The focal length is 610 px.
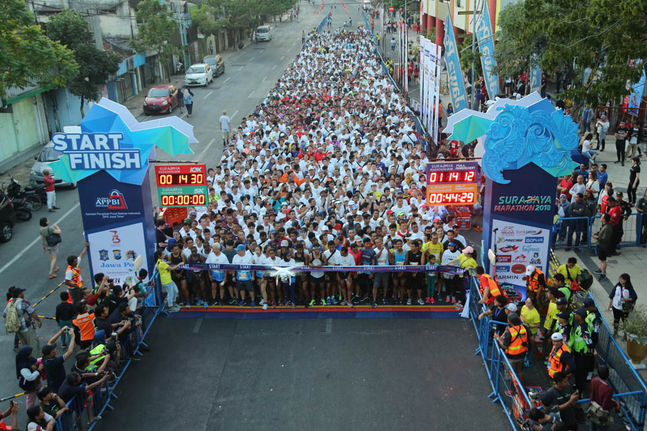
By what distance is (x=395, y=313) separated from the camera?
42.3 feet

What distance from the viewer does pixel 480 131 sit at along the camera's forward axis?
12625 millimetres

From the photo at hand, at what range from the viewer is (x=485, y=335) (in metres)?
10.8

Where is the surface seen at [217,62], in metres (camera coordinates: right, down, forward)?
(-8.17, -11.77, 46.88)

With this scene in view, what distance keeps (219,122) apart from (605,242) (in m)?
22.8

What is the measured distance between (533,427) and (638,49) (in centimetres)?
915

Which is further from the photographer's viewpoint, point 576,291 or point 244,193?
point 244,193

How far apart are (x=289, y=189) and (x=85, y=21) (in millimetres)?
20188

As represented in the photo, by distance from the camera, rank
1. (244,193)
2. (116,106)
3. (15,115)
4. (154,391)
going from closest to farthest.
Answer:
(154,391)
(116,106)
(244,193)
(15,115)

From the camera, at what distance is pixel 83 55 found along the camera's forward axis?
30.8 m

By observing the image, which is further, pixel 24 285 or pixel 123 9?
pixel 123 9

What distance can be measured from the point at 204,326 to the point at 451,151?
39.0ft

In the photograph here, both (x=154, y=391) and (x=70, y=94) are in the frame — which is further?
(x=70, y=94)

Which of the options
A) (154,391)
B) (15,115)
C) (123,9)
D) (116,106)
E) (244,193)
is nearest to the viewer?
(154,391)

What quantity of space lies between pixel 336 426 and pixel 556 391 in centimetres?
327

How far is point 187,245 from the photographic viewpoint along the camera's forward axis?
1340 cm

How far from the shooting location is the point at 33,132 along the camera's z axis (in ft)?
93.8

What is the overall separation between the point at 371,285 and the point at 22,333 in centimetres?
699

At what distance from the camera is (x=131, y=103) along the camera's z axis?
37969 mm

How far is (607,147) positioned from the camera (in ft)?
78.7

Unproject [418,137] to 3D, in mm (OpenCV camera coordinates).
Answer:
(3657, -2996, 23562)

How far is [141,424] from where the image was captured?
9648mm

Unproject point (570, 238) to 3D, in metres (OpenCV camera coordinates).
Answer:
(6.31, 0.58, 15.58)
